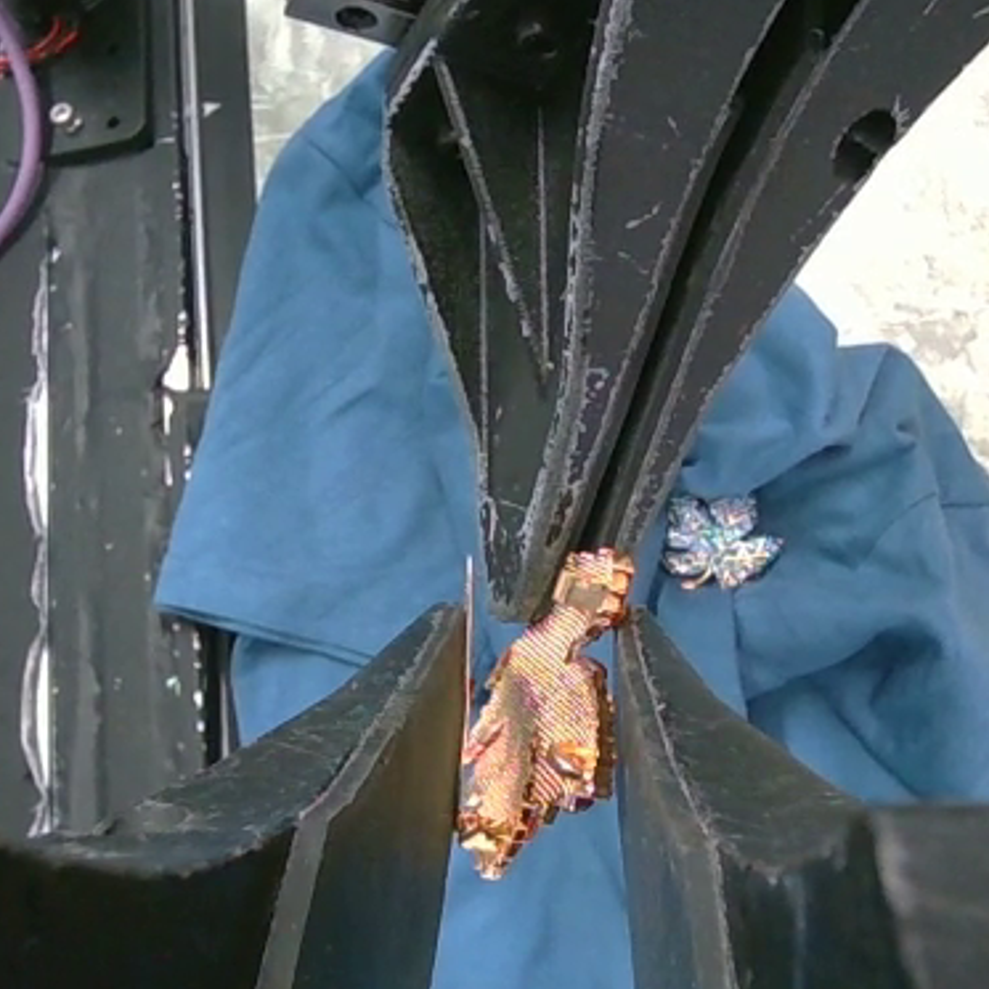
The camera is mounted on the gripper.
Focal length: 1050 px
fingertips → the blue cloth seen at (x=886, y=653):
21 cm
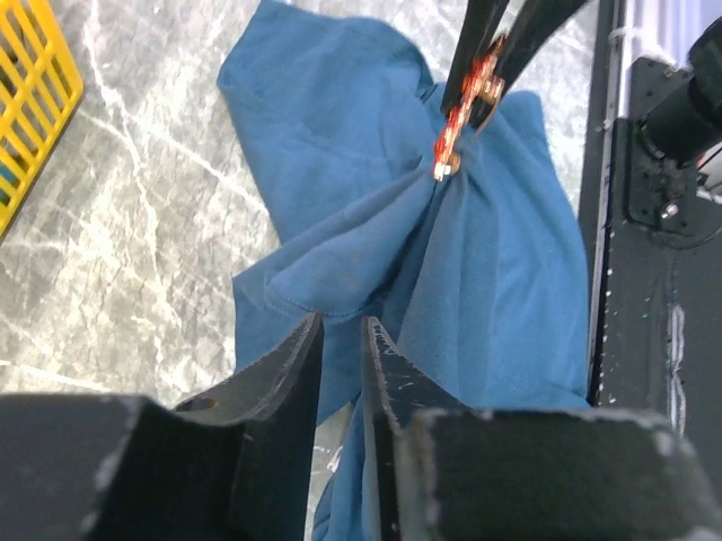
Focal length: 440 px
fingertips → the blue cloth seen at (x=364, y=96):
31 cm
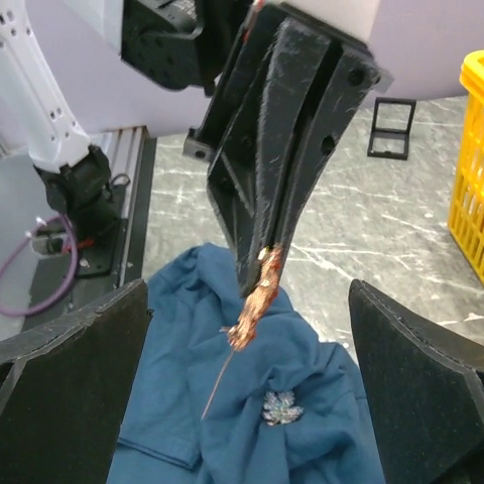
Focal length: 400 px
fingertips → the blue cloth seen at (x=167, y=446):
32 cm
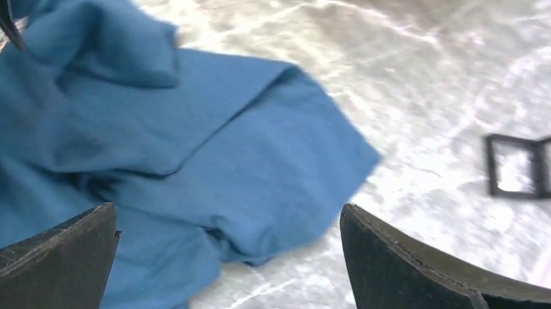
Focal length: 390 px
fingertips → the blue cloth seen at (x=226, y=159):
20 cm
